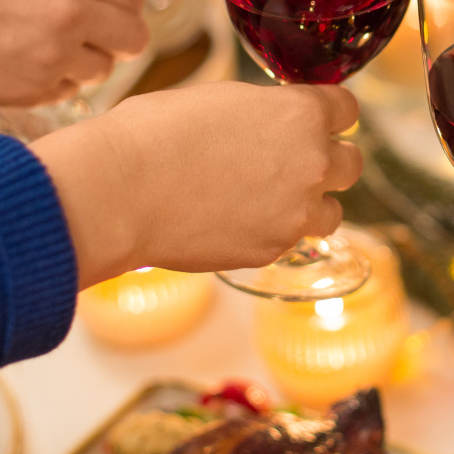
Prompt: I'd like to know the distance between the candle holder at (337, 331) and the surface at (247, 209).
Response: Approx. 15cm

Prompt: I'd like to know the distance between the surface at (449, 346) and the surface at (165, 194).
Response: Approx. 24cm

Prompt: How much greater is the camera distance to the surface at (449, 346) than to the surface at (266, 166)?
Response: Approx. 17cm

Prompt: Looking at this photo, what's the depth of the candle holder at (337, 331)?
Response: Approx. 61cm

